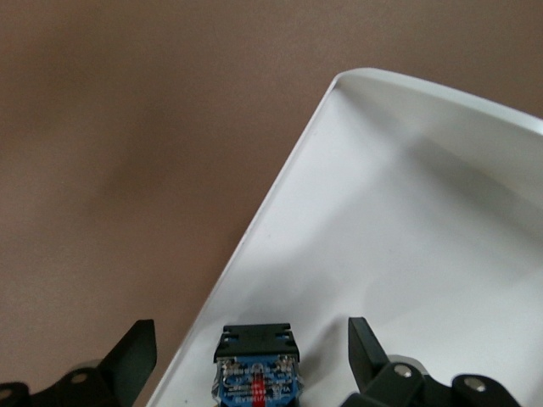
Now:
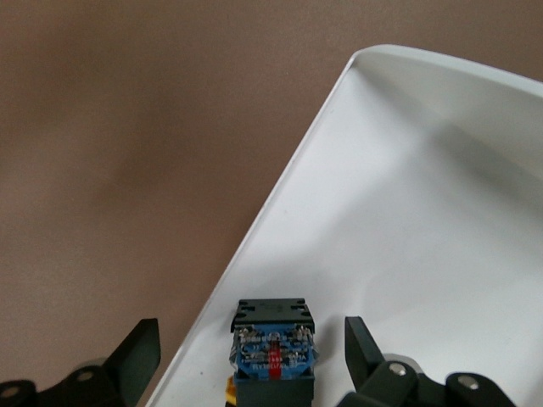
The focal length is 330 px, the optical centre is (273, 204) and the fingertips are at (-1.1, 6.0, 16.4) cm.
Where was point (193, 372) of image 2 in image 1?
[178, 401]
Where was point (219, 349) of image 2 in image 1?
[204, 377]
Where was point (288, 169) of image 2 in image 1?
[274, 187]
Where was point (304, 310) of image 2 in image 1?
[288, 338]
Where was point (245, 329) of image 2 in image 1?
[228, 360]
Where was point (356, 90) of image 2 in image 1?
[339, 110]
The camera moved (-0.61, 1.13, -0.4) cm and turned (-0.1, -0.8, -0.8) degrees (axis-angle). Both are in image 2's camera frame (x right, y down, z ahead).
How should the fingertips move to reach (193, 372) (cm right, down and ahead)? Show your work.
Same point in image 1: (178, 401)
Lens distortion: small
With the camera's turn undone = (178, 401) rotated by (0.1, 0.8, 0.8) degrees = (180, 398)
Parallax in y = 398 − 372 = 26 px
Pixels from centre = 398 − 204 = 194 px
Depth = (focal length × move down − pixels from centre × move ahead) / parallax = (330 × 1.13 − 194 × (-0.4)) / 26 = (372.9 − (-77.6)) / 26 = 450.5 / 26 = 17.3 cm
Right of the camera = (x − centre x) × depth / focal length = (193 − 273) × 17.3 / 330 = -4.2 cm
Down from the camera = (y − centre y) × depth / focal length = (372 − 204) × 17.3 / 330 = 8.8 cm
From the fingertips = (right, down, depth) − fingertips = (-4.2, 8.8, 17.3) − (-1.1, 6.0, 16.4) = (-3.1, 2.8, 0.9) cm
Would closing now pinch that exact spot? no
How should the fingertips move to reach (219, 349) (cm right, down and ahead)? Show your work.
Same point in image 1: (204, 377)
Lens distortion: small
With the camera's turn undone = (204, 377) rotated by (0.1, 0.8, 0.8) degrees = (206, 375)
Parallax in y = 375 − 349 = 26 px
Pixels from centre = 375 − 204 = 171 px
Depth = (focal length × move down − pixels from centre × move ahead) / parallax = (330 × 1.13 − 171 × (-0.4)) / 26 = (372.9 − (-68.4)) / 26 = 441.3 / 26 = 17.0 cm
Right of the camera = (x − centre x) × depth / focal length = (219 − 273) × 17.0 / 330 = -2.8 cm
Down from the camera = (y − centre y) × depth / focal length = (349 − 204) × 17.0 / 330 = 7.5 cm
From the fingertips = (right, down, depth) − fingertips = (-2.8, 7.5, 17.0) − (-1.1, 6.0, 16.4) = (-1.7, 1.5, 0.6) cm
Would closing now pinch that exact spot? maybe
